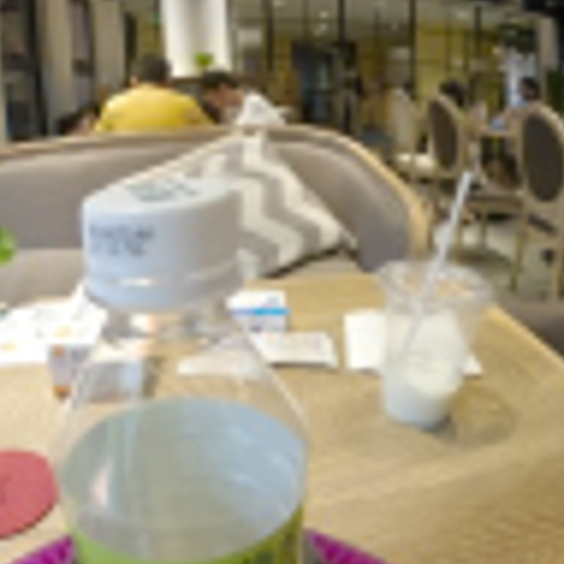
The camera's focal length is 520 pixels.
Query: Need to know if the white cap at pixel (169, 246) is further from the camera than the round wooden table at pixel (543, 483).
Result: Nope.
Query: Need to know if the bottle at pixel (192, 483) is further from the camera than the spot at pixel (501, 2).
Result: Nope.
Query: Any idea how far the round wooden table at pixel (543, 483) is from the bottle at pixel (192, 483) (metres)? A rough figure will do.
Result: Best guess: 0.32 metres.
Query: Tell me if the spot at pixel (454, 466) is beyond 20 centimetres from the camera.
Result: Yep.
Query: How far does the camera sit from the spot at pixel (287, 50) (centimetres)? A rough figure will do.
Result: Roughly 591 centimetres.
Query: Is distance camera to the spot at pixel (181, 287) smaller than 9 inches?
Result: Yep.
